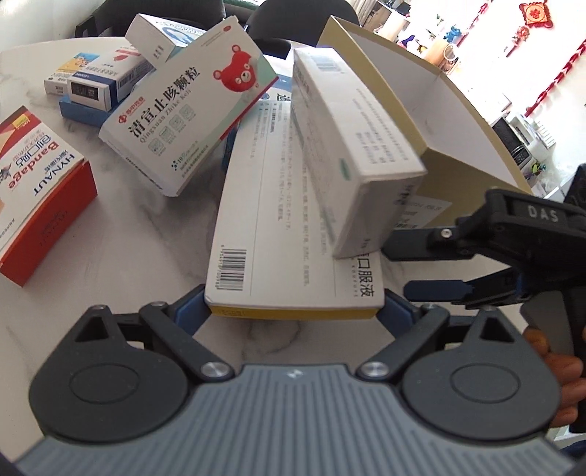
**Question:** please estimate depth for the flat box at (293, 227)
Roughly is fine. Use a full sentence.
**Answer:** Looking through the camera, the flat box at (293, 227) is about 6 inches away.

**Question:** What's the distance to the spot at pixel (73, 253) from the camera position? Roughly is fine. Use a full sentence.
**Answer:** Measured from the camera, the spot at pixel (73, 253) is 6 inches away.

**Question:** Looking at this photo, what's the depth of the spot at pixel (479, 188)? Roughly is fine. Use a full sentence.
**Answer:** The distance from the camera to the spot at pixel (479, 188) is 8 inches.

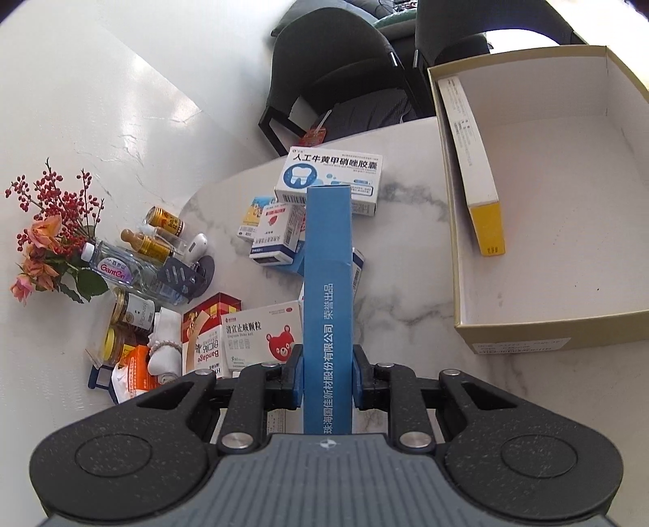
**Question:** please estimate depth for the blue box at (327, 292)
Roughly is fine. Use a full sentence.
**Answer:** Looking through the camera, the blue box at (327, 292) is about 5 inches away.

**Question:** What's the distance to the spot at pixel (442, 390) from the camera position? Roughly is fine. Use a full sentence.
**Answer:** Measured from the camera, the spot at pixel (442, 390) is 3 inches away.

**Question:** Looking at this photo, what's the depth of the spot at pixel (98, 367)? Roughly is fine. Use a full sentence.
**Answer:** The distance from the camera to the spot at pixel (98, 367) is 18 inches.

